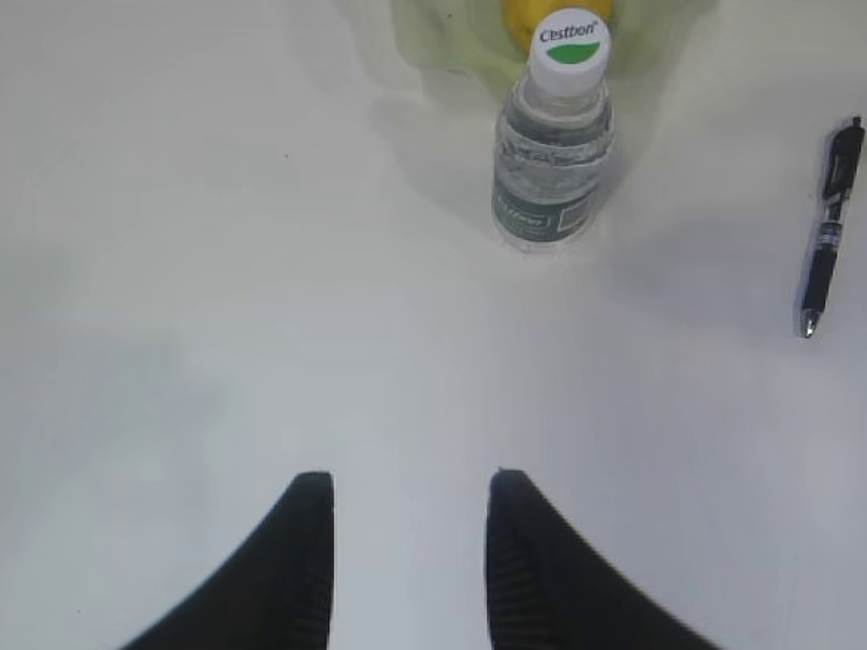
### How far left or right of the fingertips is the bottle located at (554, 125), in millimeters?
right by 68 millimeters

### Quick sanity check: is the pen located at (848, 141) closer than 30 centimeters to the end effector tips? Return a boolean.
false

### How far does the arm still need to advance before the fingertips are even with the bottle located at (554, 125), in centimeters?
24.1 centimeters

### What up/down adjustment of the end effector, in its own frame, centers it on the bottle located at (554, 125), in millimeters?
up by 42 millimeters

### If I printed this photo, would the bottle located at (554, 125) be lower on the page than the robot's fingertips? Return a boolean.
false

